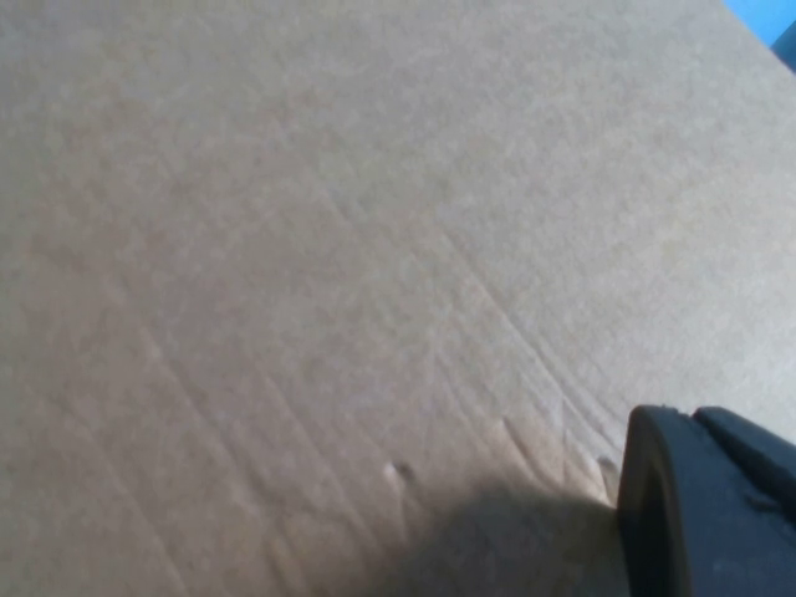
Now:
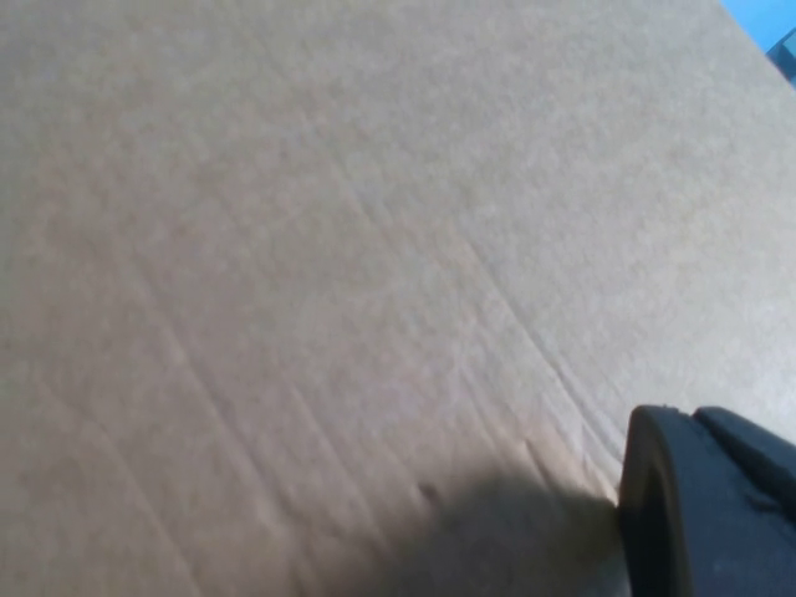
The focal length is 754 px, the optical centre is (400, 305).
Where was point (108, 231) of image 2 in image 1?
[88, 242]
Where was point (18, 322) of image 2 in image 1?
[3, 328]
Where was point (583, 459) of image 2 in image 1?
[564, 434]
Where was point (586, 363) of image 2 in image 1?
[566, 342]
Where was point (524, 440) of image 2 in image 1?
[501, 418]
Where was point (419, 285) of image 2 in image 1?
[394, 276]
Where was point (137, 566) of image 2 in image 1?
[115, 545]
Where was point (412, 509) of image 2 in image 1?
[386, 486]
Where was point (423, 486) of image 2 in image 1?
[398, 465]
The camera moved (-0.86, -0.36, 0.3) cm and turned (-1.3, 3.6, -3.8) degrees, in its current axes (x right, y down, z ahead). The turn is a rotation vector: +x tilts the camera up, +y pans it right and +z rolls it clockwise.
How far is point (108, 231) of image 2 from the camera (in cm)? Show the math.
Match in image 1: (88, 242)
Lens distortion: small
Without the rotation = (88, 242) rotated by (1.3, -3.6, 3.8) degrees = (36, 200)
Parallax in x = 36 - 108 = -72 px
Pixels from centre = 36 - 400 = -364 px
Depth = (focal length * move right - pixels from centre * move ahead) / parallax = (754 * (-0.86) - (-364) * 0.3) / (-72) = (-648.44 - (-109.2)) / (-72) = -539.24 / (-72) = 7.5 cm
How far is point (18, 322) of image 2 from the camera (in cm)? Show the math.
Match in image 1: (3, 328)
Lens distortion: small
Without the rotation = (3, 328) rotated by (1.3, -3.6, 3.8) degrees = (-60, 282)
Parallax in x = -60 - 18 = -78 px
Pixels from centre = -60 - 400 = -460 px
Depth = (focal length * move right - pixels from centre * move ahead) / parallax = (754 * (-0.86) - (-460) * 0.3) / (-78) = (-648.44 - (-138)) / (-78) = -510.44 / (-78) = 6.5 cm
